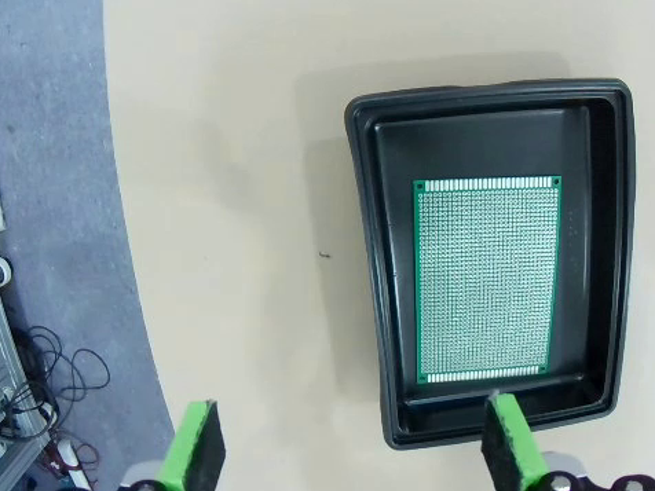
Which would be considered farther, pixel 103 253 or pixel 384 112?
pixel 103 253

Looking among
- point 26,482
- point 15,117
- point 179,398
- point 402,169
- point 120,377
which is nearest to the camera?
point 402,169

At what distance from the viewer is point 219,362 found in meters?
0.29

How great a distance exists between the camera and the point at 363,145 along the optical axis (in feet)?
0.70

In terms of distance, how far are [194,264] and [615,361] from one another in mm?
243

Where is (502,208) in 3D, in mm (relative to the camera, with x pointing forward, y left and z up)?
(247, -91, 20)

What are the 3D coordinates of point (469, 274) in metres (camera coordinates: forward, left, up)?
(0.259, -0.076, -0.015)

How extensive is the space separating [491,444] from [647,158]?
196mm

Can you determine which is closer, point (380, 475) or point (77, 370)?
point (380, 475)

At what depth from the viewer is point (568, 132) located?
232 mm

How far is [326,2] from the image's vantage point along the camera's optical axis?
22.4cm

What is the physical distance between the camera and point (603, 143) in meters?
0.22

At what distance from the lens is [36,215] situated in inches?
46.85

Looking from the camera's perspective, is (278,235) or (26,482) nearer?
(278,235)

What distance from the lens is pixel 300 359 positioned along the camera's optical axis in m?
0.28

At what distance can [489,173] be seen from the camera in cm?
24.2

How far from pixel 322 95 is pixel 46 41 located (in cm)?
117.8

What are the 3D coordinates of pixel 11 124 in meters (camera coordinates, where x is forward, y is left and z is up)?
(1.123, 0.854, 0.328)

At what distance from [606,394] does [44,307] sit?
1.42 meters

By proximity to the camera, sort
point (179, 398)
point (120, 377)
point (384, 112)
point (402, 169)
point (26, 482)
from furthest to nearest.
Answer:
point (26, 482)
point (120, 377)
point (179, 398)
point (402, 169)
point (384, 112)

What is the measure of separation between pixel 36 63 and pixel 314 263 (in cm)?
120.2

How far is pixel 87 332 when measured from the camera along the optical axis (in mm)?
1282

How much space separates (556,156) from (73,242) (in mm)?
1253
